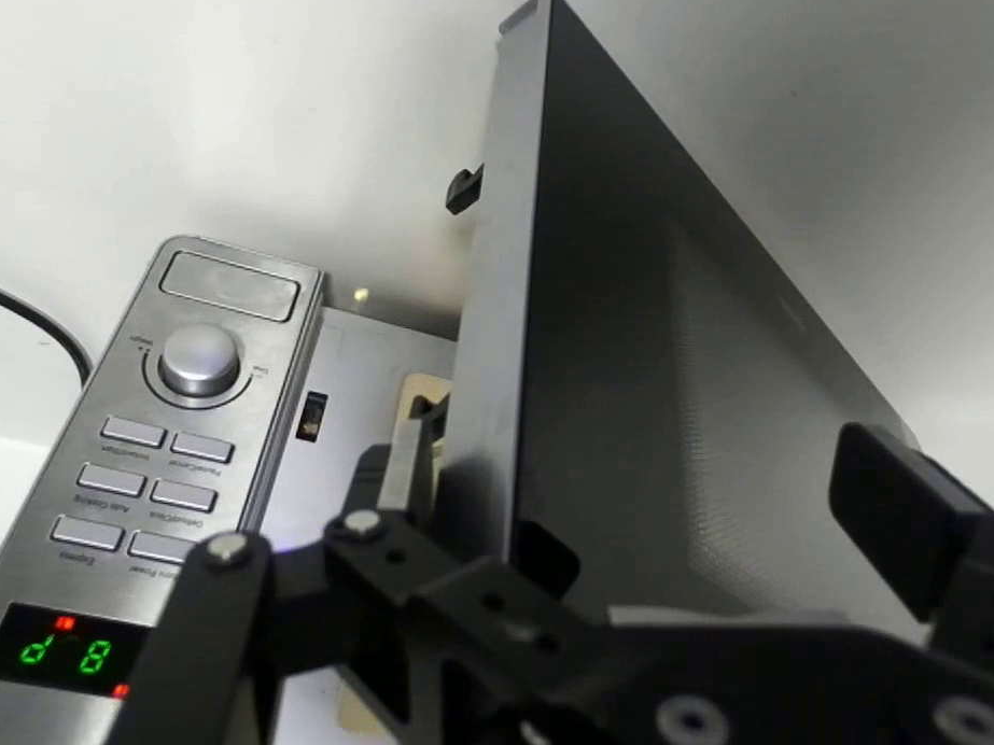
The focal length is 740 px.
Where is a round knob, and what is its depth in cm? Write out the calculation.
Pixel: (198, 364)
Edges: (198, 324), (198, 396)
Size in the image = 396 − 324 = 72 px
True size ≈ 3.3 cm
Depth = focal length × true size / size in the image = 740 × 3.3 / 72 = 33.9 cm
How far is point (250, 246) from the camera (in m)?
0.388
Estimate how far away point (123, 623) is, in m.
0.259
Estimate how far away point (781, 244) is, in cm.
35.6
